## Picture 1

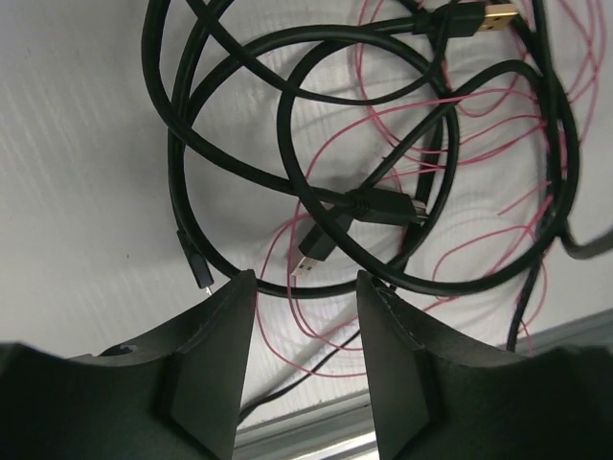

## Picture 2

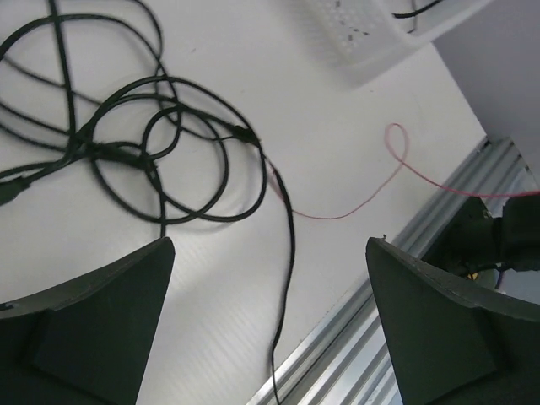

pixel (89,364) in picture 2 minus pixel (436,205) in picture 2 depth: -41.5 cm.
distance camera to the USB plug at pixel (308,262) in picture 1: 19.4 cm.
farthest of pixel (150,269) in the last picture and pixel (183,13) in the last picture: Pixel (183,13) in the last picture.
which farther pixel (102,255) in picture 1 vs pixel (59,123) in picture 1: Pixel (102,255) in picture 1.
